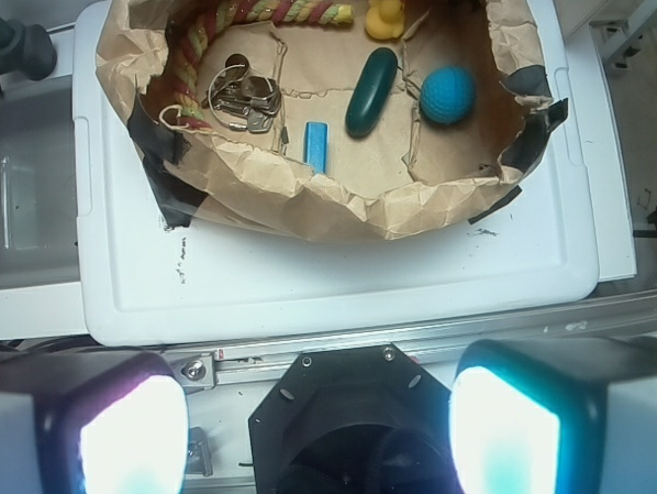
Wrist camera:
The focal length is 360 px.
Prompt: Find the distance between the blue block located at (316, 145) and the camera. Answer in centimetres.
Response: 28

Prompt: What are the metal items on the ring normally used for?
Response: Opening locks

Prompt: Find out if the spot at pixel (224, 88) is farther than 53cm from the camera
True or false?
Response: false

Prompt: Work out how far the spot at pixel (556, 62) is from the blue block located at (316, 145). Answer in centimetres.
Response: 22

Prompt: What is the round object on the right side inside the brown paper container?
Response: It is a blue textured ball.

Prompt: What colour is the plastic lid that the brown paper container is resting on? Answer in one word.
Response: White

Prompt: What's the straight distance from the spot at pixel (231, 95) over to the spot at pixel (89, 61)? Answer in centimetres.
Response: 13

